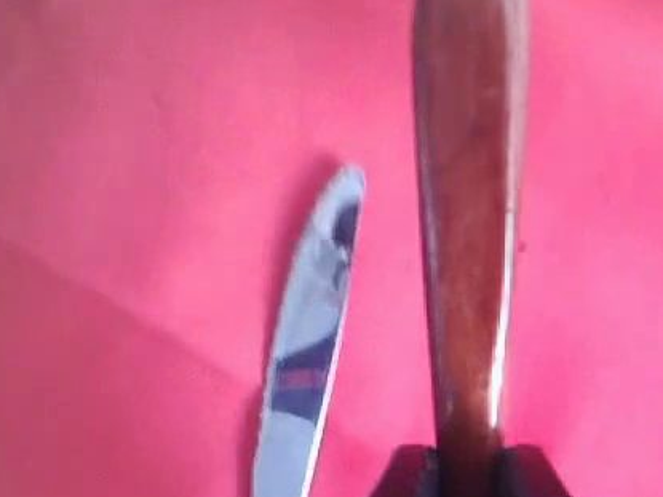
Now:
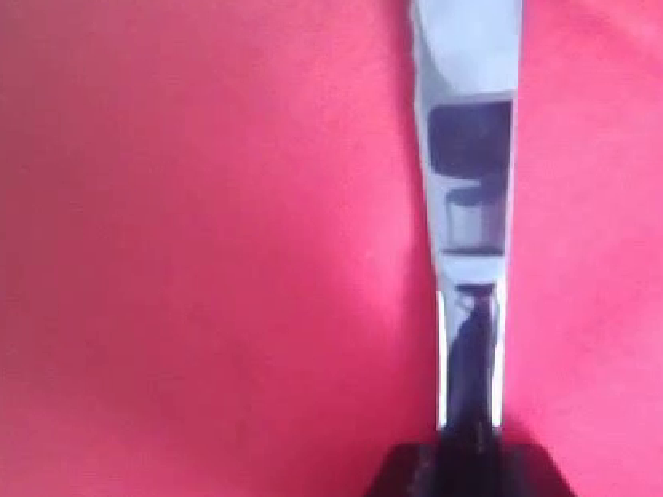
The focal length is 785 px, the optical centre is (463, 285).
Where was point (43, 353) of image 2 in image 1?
out of view
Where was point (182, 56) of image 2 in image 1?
[56, 460]
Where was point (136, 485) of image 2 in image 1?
out of view
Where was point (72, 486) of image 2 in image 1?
out of view
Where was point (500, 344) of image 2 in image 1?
out of view
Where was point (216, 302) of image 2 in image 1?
out of view
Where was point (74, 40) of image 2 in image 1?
out of view
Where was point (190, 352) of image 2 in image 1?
out of view
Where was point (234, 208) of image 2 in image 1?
out of view
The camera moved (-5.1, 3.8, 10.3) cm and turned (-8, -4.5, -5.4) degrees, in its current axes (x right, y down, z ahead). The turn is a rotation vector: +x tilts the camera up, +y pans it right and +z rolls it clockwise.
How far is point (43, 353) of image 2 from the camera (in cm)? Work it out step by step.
In image 1: out of view, so can't triangulate
Depth by eye ≈ 12.0 cm
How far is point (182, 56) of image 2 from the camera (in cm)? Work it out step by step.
In image 1: (56, 460)
Lens distortion: small
With the camera's turn undone = (56, 460) rotated by (8, 4.5, 5.4) degrees = (129, 310)
Disparity in y = 310 − 56 = 254 px
Pixels from centre = 310 − 285 = 25 px
Depth = (focal length × move down − pixels from centre × move ahead) ÷ disparity = (785 × 3.8 − 25 × 10.3) ÷ 254 = (2983 − 257.5) ÷ 254 = 2725.5 ÷ 254 = 10.7 cm
